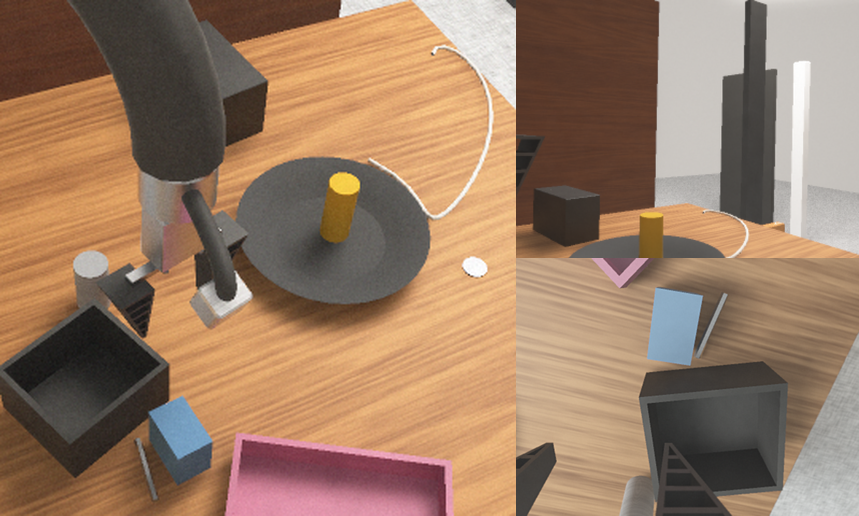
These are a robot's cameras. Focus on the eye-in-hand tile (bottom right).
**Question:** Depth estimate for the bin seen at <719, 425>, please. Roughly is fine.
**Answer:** 28 centimeters

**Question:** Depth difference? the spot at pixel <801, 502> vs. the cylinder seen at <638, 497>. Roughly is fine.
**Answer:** 87 centimeters

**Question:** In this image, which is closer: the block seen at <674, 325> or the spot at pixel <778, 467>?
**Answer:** the block seen at <674, 325>

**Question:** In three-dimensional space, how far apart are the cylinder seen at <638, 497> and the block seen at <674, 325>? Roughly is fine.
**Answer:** 17 centimeters

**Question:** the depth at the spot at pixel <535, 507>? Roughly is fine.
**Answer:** 31 centimeters

